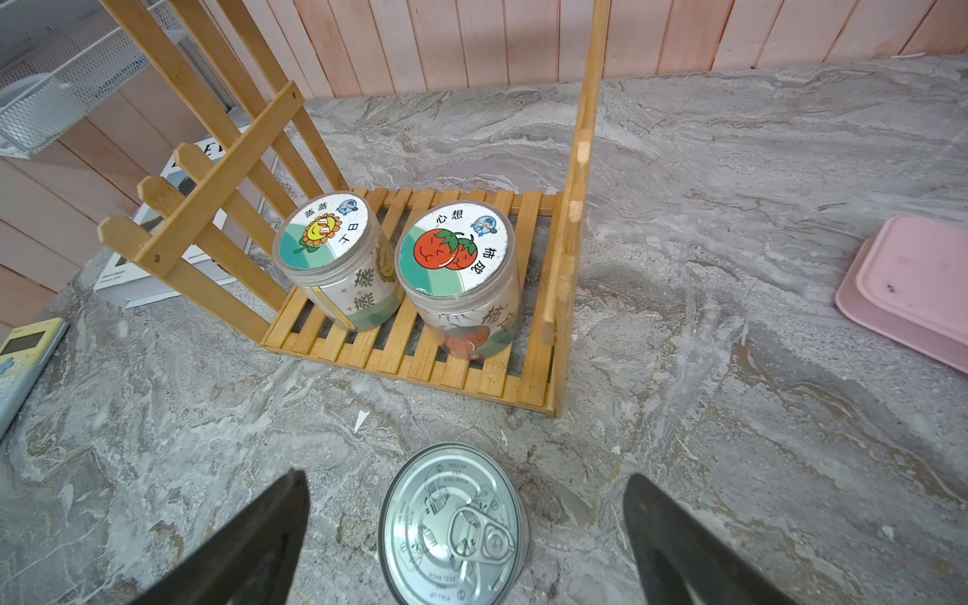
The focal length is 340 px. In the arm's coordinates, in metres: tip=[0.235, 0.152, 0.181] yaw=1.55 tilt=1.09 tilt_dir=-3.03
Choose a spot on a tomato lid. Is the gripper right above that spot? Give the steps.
Tomato lid: at (451, 253)
Spot straight below the gripper: (509, 517)
Error right in the image ≈ -0.025 m
Error up in the image ≈ 0.141 m
Image right, in the arm's axes = (cos(yaw), sin(yaw)) = (cos(1.55), sin(1.55)) = (0.021, 1.000)
Image up, in the arm's axes = (-sin(yaw), cos(yaw)) = (-1.000, 0.021)
Move = error right * image right + error up * image up = -0.025 * (0.021, 1.000) + 0.141 * (-1.000, 0.021) = (-0.142, -0.022) m
Target = tip + move = (0.235, 0.152) + (-0.142, -0.022) = (0.093, 0.130) m
Length of the move = sqrt((-0.142)^2 + (-0.022)^2) = 0.144 m
Lined up (within 0.02 m)? 0.144 >= 0.02, so no
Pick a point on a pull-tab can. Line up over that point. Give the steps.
Pull-tab can: at (455, 534)
Spot straight below the gripper: (509, 517)
Error right in the image ≈ -0.028 m
Error up in the image ≈ -0.007 m
Image right, in the arm's axes = (cos(yaw), sin(yaw)) = (cos(1.55), sin(1.55)) = (0.021, 1.000)
Image up, in the arm's axes = (-sin(yaw), cos(yaw)) = (-1.000, 0.021)
Move = error right * image right + error up * image up = -0.028 * (0.021, 1.000) + (-0.007) * (-1.000, 0.021) = (0.006, -0.028) m
Target = tip + move = (0.235, 0.152) + (0.006, -0.028) = (0.241, 0.124) m
Length of the move = sqrt(0.006^2 + (-0.028)^2) = 0.029 m
Lined up before the move (within 0.02 m)? 0.029 >= 0.02, so no
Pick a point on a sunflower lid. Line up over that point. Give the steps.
Sunflower lid: at (324, 228)
Spot straight below the gripper: (509, 517)
Error right in the image ≈ -0.130 m
Error up in the image ≈ 0.182 m
Image right, in the arm's axes = (cos(yaw), sin(yaw)) = (cos(1.55), sin(1.55)) = (0.021, 1.000)
Image up, in the arm's axes = (-sin(yaw), cos(yaw)) = (-1.000, 0.021)
Move = error right * image right + error up * image up = -0.130 * (0.021, 1.000) + 0.182 * (-1.000, 0.021) = (-0.185, -0.126) m
Target = tip + move = (0.235, 0.152) + (-0.185, -0.126) = (0.050, 0.026) m
Length of the move = sqrt((-0.185)^2 + (-0.126)^2) = 0.224 m
Lined up before the move (within 0.02 m)? 0.224 >= 0.02, so no
